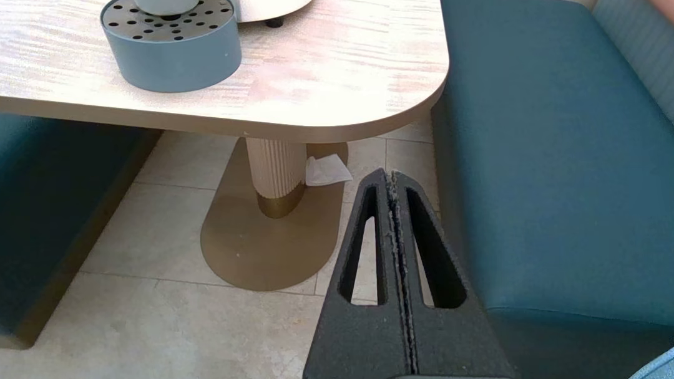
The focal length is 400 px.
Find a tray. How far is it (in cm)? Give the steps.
Location: (171, 57)
Edges: (110, 45), (238, 36)
Size in pixels = sqrt((238 - 110)**2 + (45 - 36)**2) = 128 px
Physical size ~ 11.3 cm
Distance = focal length * physical size / size in pixels = 400 * 11.3 / 128 = 35.3 cm
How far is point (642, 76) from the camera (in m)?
0.998
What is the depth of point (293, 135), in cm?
36.3
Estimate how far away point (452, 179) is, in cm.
84.9
